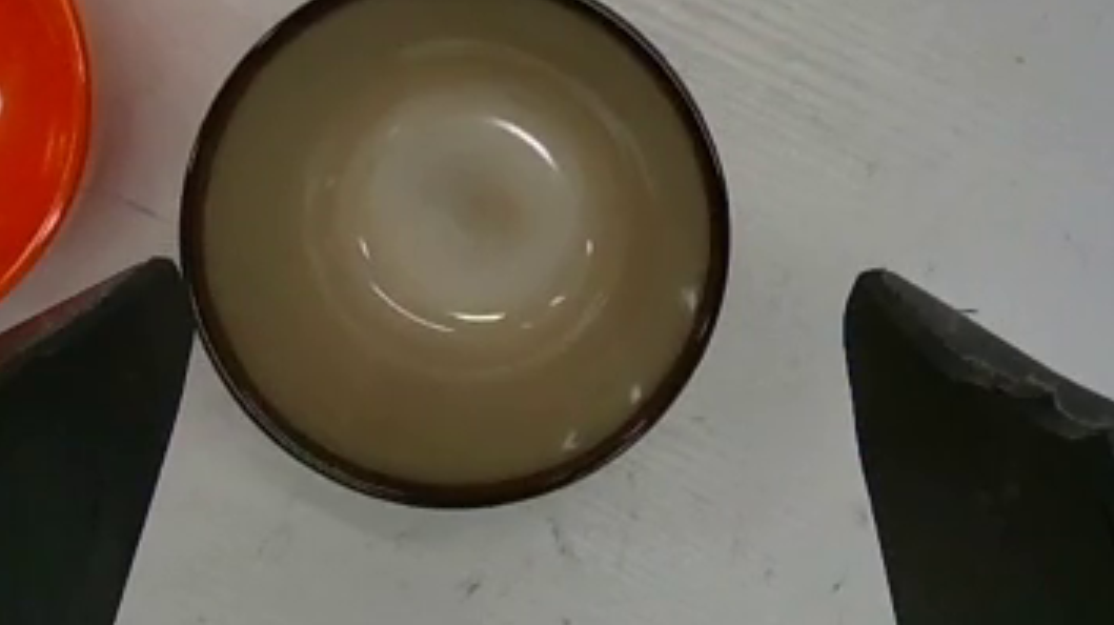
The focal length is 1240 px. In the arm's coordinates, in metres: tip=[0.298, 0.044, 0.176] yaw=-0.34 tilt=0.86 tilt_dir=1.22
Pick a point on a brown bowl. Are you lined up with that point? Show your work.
Brown bowl: at (456, 228)
Where the gripper would land if it went straight down: (535, 216)
Error right in the image: about -0.019 m
Error up in the image: about -0.003 m
Image right, in the arm's axes = (cos(yaw), sin(yaw)) = (cos(-0.34), sin(-0.34)) = (0.943, -0.333)
Image up, in the arm's axes = (-sin(yaw), cos(yaw)) = (0.333, 0.943)
Move = error right * image right + error up * image up = -0.019 * (0.943, -0.333) + (-0.003) * (0.333, 0.943) = (-0.019, 0.003) m
Target = tip + move = (0.298, 0.044) + (-0.019, 0.003) = (0.279, 0.047) m
Length of the move = sqrt((-0.019)^2 + 0.003^2) = 0.019 m
Lined up (within 0.02 m)? 0.019 < 0.02, so yes
